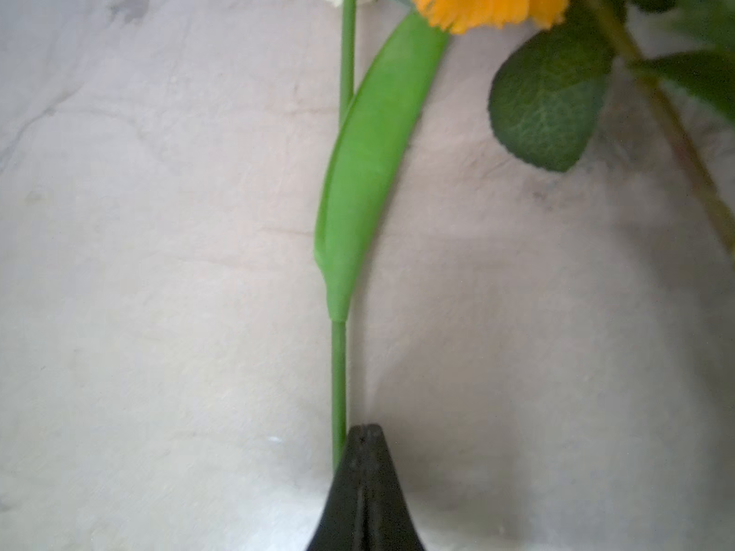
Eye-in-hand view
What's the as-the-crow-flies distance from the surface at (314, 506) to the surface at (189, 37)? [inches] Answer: Around 7.2 inches
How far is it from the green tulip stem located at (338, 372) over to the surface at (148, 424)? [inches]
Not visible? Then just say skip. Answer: Around 3.2 inches
